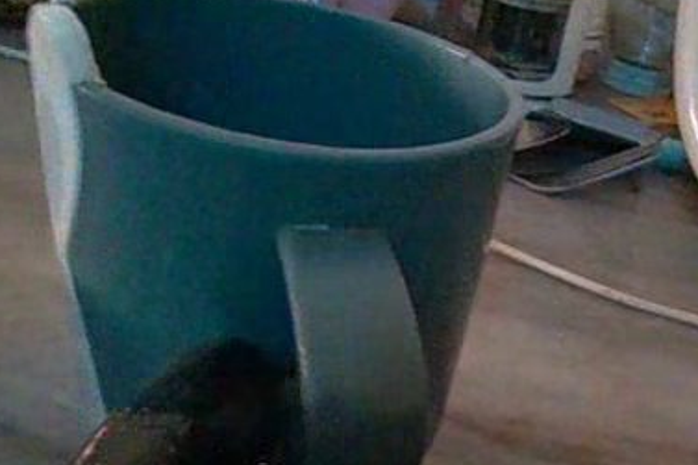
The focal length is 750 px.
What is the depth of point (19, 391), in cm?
17.3
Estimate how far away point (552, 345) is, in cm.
23.3
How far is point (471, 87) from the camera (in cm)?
14.7
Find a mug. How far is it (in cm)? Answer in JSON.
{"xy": [274, 173], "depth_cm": 9.0}
